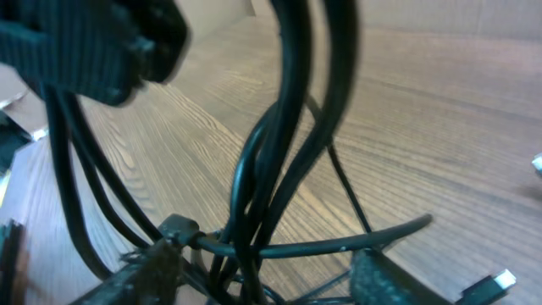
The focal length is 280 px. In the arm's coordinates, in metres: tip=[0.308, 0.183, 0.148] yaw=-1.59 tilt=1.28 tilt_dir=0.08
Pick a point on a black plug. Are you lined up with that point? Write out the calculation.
Black plug: at (488, 291)
Where the gripper would land, going straight down: (268, 252)
Offset right in the picture ~ 0.113 m
Offset up in the picture ~ 0.029 m (as if seen from straight overhead; perspective puts the point's pixel below the landing spot)
Picture right, in the arm's axes = (cos(yaw), sin(yaw)) = (cos(-1.59), sin(-1.59)) = (-0.019, -1.000)
Picture up, in the arm's axes = (-sin(yaw), cos(yaw)) = (1.000, -0.019)
Move = offset right * picture right + offset up * picture up = 0.113 * (-0.019, -1.000) + 0.029 * (1.000, -0.019) = (0.027, -0.114) m
Goal = tip + move = (0.308, 0.183) + (0.027, -0.114) = (0.335, 0.069) m
Distance to move = sqrt(0.027**2 + (-0.114)**2) = 0.117 m
Lined up (within 0.02 m)? 0.117 >= 0.02, so no
